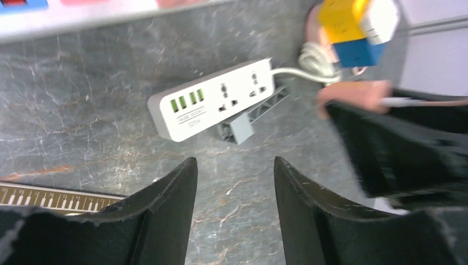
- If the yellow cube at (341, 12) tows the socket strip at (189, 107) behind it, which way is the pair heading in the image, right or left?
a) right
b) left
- a
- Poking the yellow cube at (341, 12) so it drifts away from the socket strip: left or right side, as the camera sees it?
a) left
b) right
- a
